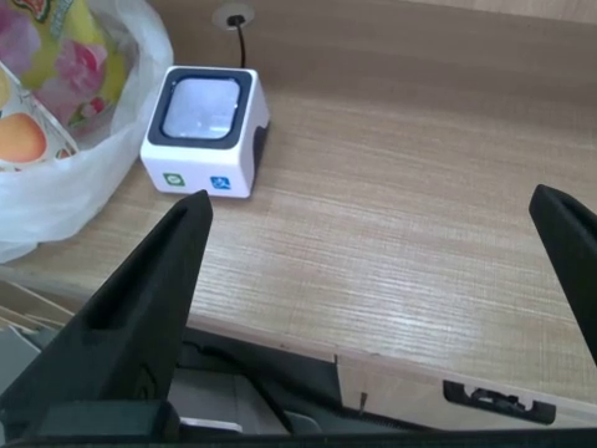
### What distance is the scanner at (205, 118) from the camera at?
398 millimeters.

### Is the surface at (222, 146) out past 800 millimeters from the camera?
No.

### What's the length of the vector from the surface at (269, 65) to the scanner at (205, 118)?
158 millimeters.

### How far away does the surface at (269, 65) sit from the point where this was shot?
510 millimeters.

